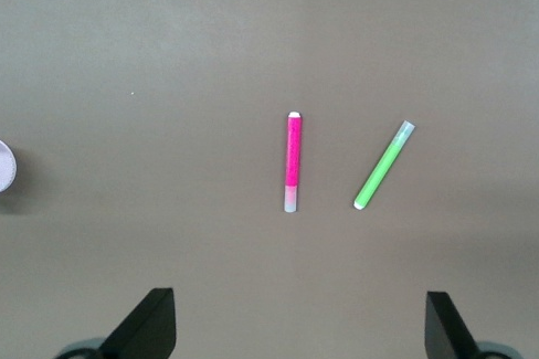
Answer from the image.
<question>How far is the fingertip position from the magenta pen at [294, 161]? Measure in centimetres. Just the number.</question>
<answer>39.9</answer>
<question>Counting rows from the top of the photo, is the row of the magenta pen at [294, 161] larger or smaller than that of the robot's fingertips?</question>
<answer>smaller</answer>
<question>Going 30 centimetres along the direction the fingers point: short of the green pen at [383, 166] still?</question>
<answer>yes</answer>
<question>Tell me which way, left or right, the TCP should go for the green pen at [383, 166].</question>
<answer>right</answer>
